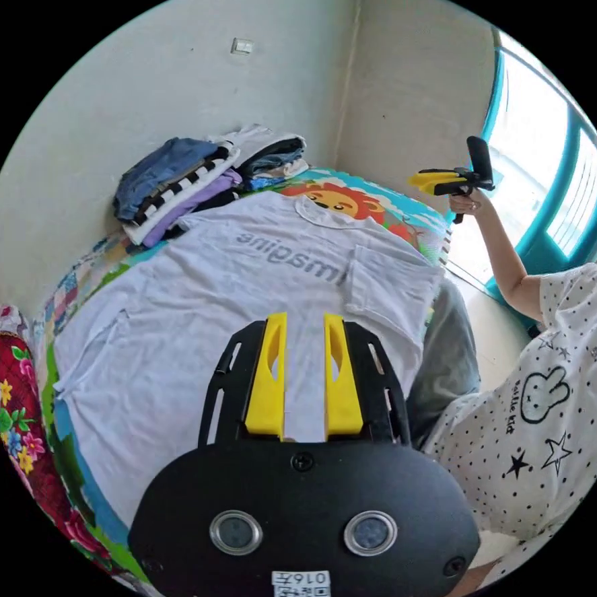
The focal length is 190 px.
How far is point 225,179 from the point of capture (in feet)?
1.66

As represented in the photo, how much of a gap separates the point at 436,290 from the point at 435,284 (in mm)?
14

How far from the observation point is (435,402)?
35.0 centimetres

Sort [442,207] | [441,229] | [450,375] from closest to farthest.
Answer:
[450,375], [441,229], [442,207]

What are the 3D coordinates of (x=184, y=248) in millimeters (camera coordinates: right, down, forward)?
(-258, -116, 383)

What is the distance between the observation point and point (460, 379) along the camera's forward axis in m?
0.35

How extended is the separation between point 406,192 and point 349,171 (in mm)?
495

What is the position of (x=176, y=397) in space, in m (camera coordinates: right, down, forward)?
(-0.178, 0.138, 0.218)

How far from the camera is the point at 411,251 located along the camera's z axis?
0.42 metres

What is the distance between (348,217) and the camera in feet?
1.60

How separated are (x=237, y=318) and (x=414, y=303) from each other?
0.32 meters

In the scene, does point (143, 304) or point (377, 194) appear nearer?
point (143, 304)

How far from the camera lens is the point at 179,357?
0.835 ft

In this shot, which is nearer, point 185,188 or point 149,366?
point 149,366

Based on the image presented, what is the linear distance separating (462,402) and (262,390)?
46.5cm

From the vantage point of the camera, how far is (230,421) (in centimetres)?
5.9

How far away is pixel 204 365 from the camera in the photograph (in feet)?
0.80

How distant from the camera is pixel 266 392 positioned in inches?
2.79

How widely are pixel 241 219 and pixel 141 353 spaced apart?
1.239 feet

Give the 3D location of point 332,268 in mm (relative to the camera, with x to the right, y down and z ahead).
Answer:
(67, -59, 366)

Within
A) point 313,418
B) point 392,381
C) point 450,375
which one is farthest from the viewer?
point 450,375

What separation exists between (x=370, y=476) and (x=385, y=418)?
2.5 centimetres
